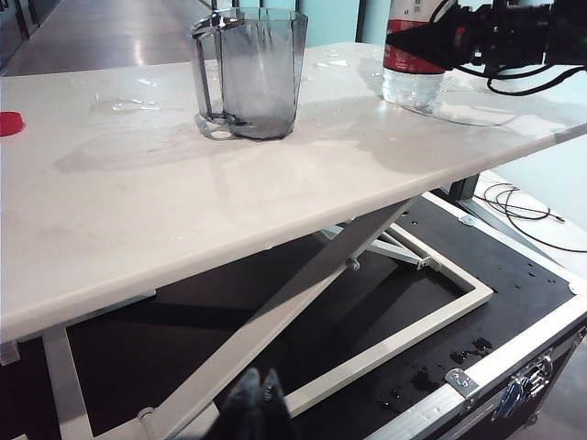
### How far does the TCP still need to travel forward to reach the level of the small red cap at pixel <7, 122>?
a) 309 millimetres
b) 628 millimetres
a

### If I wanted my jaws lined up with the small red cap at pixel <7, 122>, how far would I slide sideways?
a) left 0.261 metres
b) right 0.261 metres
a

